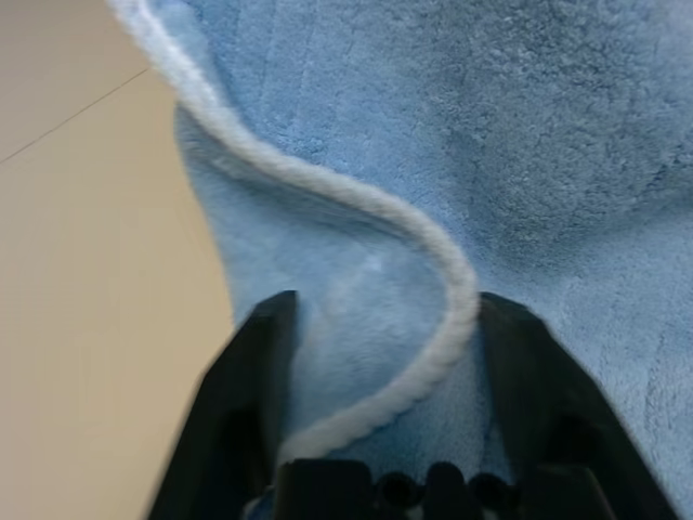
The depth of point [510, 274] is 14.3 cm.
Of point [534, 355] and point [195, 75], the more distant from the viewpoint is point [195, 75].
Taking depth into account, point [261, 191] and point [527, 49] are 9.0 cm apart.
Of point [483, 263] and point [506, 51], the one nearer the lens is point [506, 51].
Measured from the camera, the closer of point [261, 191] and point [527, 49] is point [527, 49].
The actual distance between point [534, 355] and point [483, 263] is close to 5.5 cm.
As the crow flies, point [195, 75] to point [510, 274] is 12.0 cm.
